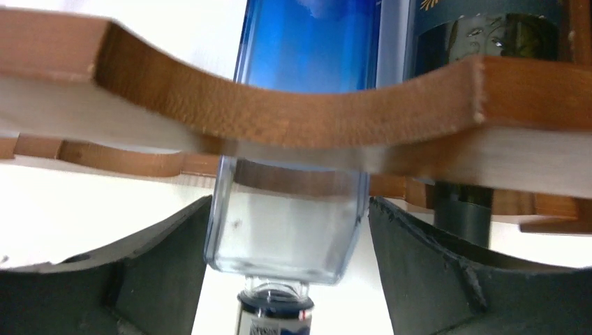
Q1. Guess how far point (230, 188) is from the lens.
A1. approximately 11.0 cm

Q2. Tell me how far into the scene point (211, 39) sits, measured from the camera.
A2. approximately 22.8 cm

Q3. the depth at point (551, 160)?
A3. approximately 6.5 cm

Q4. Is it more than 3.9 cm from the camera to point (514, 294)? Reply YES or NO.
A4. YES

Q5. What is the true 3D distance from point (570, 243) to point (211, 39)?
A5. approximately 28.9 cm

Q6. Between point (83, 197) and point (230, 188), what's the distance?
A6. approximately 15.4 cm

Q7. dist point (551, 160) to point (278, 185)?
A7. approximately 7.7 cm

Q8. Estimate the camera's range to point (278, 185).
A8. approximately 11.0 cm

